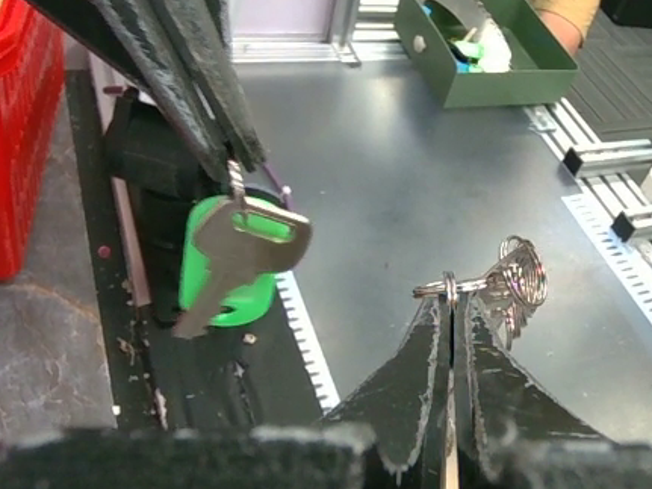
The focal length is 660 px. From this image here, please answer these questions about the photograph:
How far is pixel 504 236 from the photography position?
68.1cm

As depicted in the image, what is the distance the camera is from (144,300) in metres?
0.573

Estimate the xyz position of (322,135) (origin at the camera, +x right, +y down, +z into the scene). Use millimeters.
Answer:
(0, -123, 746)

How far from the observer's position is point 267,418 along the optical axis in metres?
0.512

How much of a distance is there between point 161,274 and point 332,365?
0.160 m

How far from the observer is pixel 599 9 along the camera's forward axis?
3.026 meters

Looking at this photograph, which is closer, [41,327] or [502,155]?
[41,327]

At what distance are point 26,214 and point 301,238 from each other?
0.482m

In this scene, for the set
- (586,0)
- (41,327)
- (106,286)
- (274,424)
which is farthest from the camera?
(586,0)

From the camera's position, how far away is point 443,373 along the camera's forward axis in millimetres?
100

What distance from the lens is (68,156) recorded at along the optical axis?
2.195 feet

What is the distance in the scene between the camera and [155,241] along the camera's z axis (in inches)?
23.23

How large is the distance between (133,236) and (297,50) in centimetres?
35.6

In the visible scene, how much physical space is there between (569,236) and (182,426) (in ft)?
1.445

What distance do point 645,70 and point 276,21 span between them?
237.6 centimetres

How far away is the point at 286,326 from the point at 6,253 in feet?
0.690

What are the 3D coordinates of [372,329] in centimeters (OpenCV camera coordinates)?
(4.3, 7.4, 58.1)

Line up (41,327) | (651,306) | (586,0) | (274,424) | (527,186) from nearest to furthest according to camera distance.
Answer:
(274,424) < (41,327) < (651,306) < (527,186) < (586,0)

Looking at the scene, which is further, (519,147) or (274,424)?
(519,147)

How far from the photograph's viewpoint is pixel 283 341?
559 mm

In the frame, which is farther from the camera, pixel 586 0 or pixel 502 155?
pixel 586 0

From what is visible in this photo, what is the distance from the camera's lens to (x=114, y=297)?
0.577m

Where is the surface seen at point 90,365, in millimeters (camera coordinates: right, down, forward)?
(-169, 89, 530)
